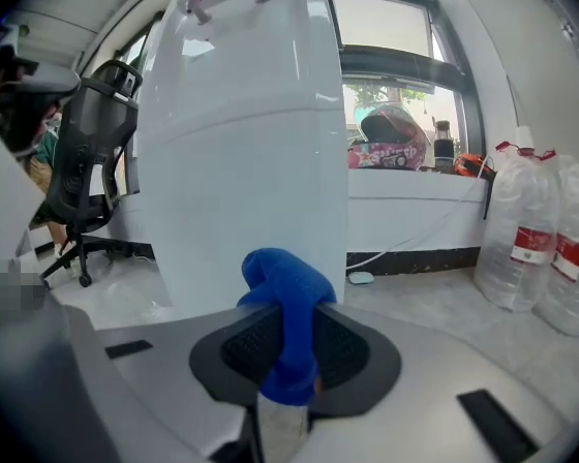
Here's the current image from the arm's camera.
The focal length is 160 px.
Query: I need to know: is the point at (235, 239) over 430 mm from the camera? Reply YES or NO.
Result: NO
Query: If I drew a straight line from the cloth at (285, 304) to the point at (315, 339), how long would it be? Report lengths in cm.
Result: 3.5 cm
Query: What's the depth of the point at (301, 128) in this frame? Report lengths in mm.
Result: 130 mm
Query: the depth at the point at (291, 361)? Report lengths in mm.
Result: 101 mm
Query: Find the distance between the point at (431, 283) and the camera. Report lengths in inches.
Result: 16.7 in
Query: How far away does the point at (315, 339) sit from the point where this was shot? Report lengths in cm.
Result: 9.7 cm
